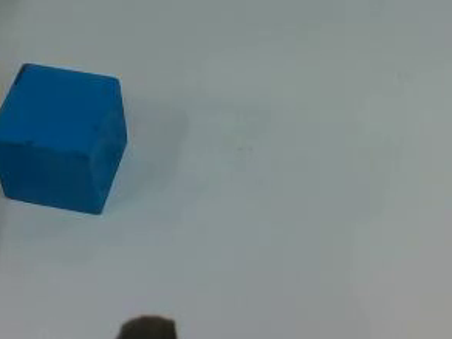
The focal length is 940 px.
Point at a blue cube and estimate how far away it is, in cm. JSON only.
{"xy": [58, 136], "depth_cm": 43.5}
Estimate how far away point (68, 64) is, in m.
0.533
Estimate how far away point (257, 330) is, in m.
0.426
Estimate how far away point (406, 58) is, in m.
0.533
